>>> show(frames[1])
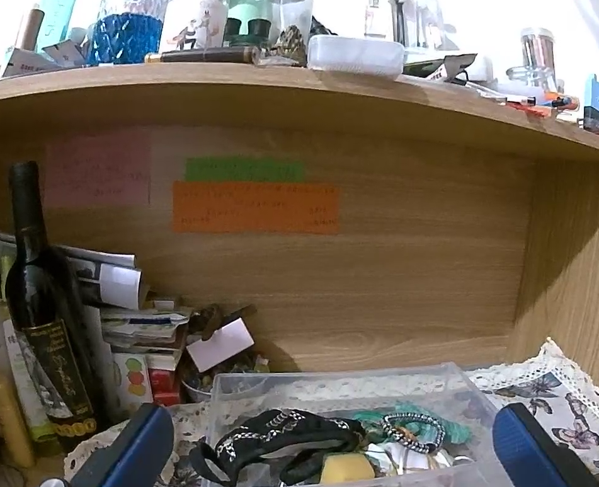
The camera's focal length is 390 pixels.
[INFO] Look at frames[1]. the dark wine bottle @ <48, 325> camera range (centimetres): 25.4
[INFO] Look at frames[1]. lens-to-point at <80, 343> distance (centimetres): 28.8
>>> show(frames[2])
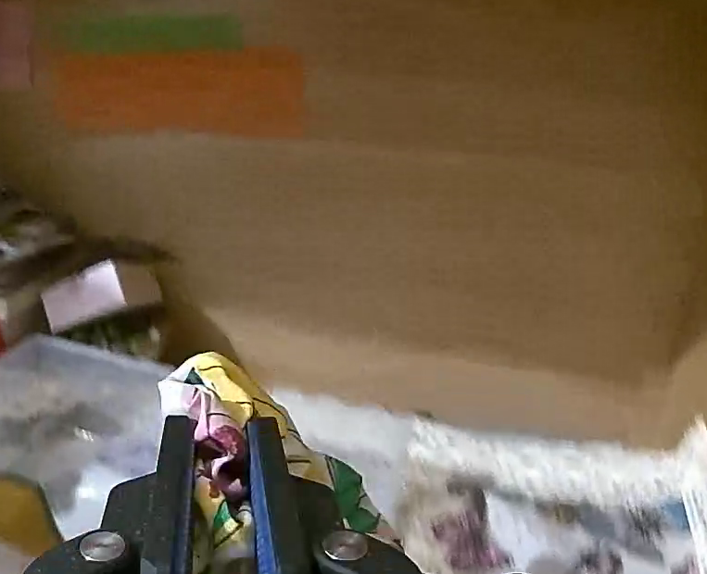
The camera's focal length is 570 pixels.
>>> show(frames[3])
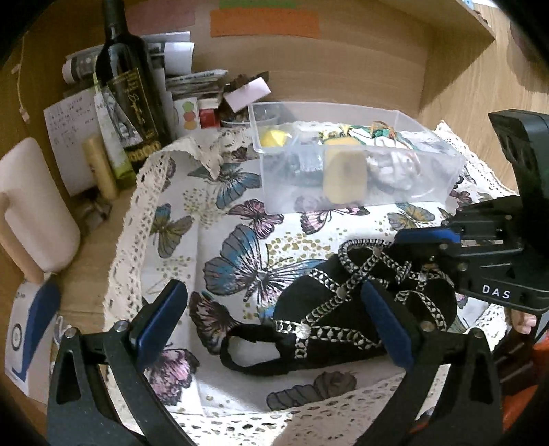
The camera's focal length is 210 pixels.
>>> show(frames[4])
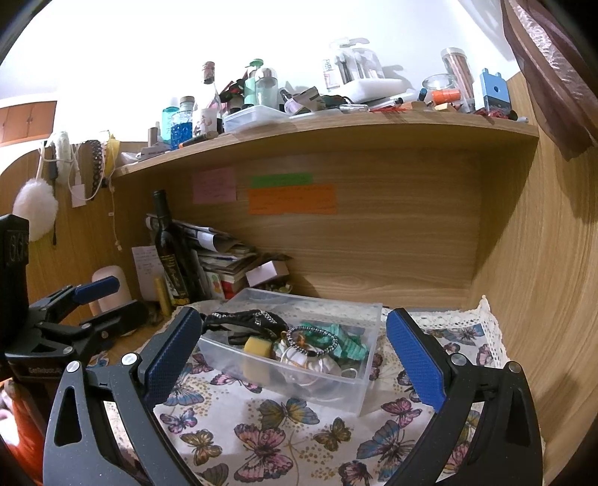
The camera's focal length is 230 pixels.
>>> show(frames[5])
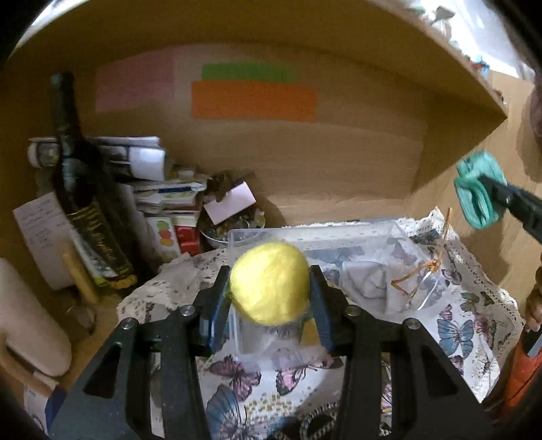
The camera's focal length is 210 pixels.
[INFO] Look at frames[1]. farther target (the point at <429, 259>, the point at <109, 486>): point at <429, 259>
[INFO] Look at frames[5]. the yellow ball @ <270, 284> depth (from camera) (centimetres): 9.7
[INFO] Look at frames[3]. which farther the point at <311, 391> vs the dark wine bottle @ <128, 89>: dark wine bottle @ <128, 89>
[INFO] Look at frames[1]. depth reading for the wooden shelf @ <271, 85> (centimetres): 24.1
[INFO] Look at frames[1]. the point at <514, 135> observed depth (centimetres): 33.0
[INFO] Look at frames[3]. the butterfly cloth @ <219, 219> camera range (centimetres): 18.9
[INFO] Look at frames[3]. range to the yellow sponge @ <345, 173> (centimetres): 17.4
